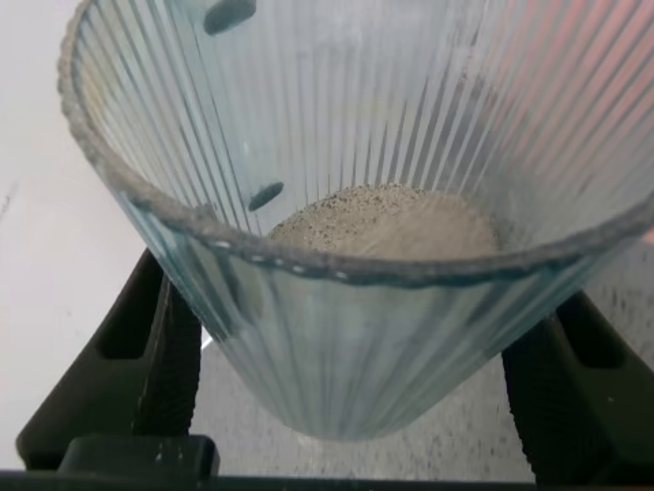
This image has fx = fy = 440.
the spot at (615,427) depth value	0.069 m.
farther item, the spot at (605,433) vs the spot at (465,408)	The spot at (465,408).
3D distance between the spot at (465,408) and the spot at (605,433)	0.204 m.
